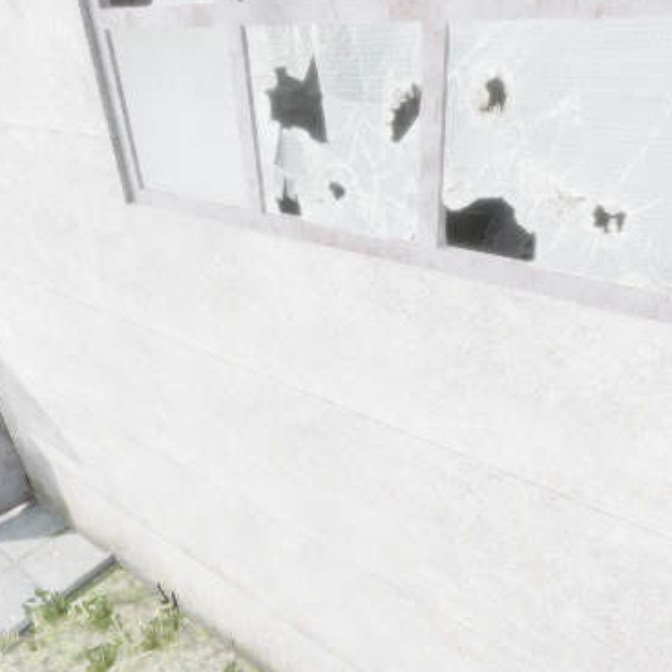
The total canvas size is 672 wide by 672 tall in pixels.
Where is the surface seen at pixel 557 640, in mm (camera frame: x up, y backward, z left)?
(-1695, -3114, -1236)

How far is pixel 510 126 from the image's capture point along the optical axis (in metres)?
18.4

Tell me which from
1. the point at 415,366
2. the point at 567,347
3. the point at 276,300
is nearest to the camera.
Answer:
the point at 567,347

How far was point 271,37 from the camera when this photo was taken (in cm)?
1659

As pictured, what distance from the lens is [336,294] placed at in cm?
311

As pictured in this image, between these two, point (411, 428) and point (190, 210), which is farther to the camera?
point (190, 210)

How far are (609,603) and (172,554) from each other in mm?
4669

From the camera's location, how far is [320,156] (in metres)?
19.4

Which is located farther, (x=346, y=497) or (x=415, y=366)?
(x=346, y=497)

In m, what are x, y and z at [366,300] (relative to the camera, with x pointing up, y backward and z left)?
(0.17, -2.99, -0.16)

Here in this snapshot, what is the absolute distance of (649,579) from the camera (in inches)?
102

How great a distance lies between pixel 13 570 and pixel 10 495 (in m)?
1.16

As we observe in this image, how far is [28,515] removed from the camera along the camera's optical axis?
8306mm

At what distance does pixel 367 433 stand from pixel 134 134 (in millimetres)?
2374

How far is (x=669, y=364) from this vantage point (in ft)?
7.11

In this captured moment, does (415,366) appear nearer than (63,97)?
Yes

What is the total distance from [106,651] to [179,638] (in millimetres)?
766

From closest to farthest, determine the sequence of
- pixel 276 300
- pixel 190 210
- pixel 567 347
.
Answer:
pixel 567 347
pixel 276 300
pixel 190 210

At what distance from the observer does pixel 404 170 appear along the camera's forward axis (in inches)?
839

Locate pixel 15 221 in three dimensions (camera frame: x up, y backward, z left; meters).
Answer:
(0.95, -5.12, 2.71)

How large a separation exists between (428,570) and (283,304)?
1.88 meters

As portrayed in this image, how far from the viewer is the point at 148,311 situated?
4370 mm

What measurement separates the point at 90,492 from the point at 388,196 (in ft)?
45.0
